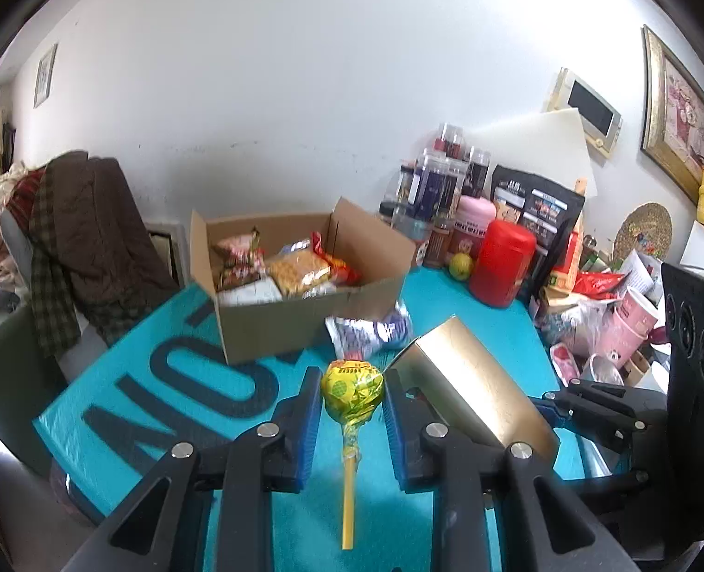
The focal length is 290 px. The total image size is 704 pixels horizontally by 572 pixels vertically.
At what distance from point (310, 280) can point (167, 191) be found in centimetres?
75.8

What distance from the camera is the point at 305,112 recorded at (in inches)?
24.11

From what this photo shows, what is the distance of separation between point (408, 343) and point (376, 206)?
1.469 ft

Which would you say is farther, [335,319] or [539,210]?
[539,210]

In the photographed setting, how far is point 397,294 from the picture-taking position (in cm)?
36.9

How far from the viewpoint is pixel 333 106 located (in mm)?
596

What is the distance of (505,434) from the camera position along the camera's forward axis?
10.3cm

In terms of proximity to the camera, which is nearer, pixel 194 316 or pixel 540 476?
pixel 540 476

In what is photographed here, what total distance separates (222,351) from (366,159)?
1.810 ft

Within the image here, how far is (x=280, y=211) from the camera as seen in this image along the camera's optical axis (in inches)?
29.90

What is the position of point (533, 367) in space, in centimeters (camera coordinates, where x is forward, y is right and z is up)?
(36.0, 28.0, -12.0)

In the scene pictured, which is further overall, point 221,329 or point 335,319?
point 335,319

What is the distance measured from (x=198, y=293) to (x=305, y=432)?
15.27 inches

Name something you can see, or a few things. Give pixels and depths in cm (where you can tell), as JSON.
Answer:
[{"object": "green fruit", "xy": [461, 265], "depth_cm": 54.2}, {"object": "gold box", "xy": [470, 391], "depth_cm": 11.3}, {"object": "open cardboard box", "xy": [303, 312], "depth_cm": 29.9}, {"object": "white-purple snack bag", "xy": [374, 334], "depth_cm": 32.5}, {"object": "red canister", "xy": [500, 263], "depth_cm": 45.7}, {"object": "chair", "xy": [16, 247]}]

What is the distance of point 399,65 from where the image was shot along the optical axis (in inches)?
20.23

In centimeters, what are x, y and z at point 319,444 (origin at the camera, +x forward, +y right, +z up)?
(23.6, -3.0, -14.8)

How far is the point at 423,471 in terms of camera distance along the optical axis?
0.204ft

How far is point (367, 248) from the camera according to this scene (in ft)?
1.43
